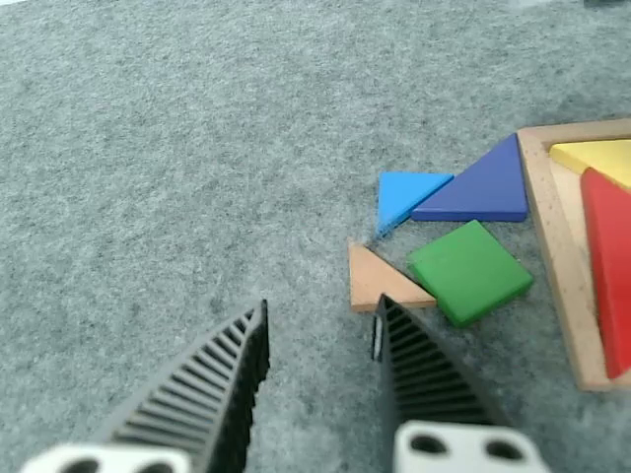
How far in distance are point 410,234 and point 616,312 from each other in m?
0.077

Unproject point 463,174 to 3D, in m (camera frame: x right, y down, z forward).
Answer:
(0.071, -0.025, 0.200)

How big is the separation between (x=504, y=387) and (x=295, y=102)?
16.2 centimetres

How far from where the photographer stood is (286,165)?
21.3 cm

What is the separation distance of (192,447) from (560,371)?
13.8 cm

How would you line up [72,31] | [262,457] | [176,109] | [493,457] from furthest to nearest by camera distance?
[72,31], [176,109], [262,457], [493,457]

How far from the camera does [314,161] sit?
21.4 cm

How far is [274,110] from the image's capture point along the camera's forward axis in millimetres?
231

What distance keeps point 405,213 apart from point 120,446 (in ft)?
0.483

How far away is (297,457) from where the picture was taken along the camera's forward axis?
15.1 centimetres

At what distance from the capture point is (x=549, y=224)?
0.181 m

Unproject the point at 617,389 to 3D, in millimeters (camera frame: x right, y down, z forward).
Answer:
(108, 55, 154)

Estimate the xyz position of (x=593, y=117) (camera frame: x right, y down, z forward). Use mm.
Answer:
(137, -54, 214)

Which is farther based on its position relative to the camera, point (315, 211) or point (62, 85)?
point (62, 85)

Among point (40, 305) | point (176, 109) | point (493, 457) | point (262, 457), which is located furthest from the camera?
point (176, 109)

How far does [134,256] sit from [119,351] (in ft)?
0.130

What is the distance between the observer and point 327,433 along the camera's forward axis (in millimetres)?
154

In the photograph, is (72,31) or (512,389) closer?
(512,389)

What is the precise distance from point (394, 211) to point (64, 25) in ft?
0.821

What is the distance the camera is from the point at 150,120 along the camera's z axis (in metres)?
0.230

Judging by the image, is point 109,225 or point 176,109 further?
point 176,109

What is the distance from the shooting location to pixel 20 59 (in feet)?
0.907

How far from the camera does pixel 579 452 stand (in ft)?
0.478
